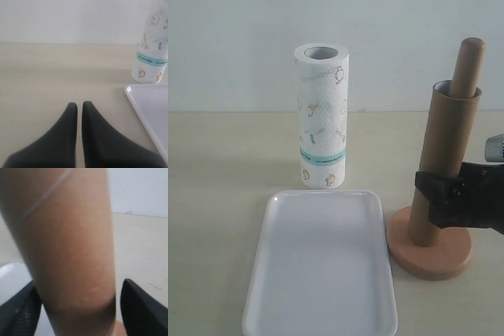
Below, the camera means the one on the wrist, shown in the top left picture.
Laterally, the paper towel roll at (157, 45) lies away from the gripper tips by 19 cm to the right.
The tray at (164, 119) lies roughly 30 cm from the fingertips.
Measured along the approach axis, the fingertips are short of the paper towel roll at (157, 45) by 32 cm.
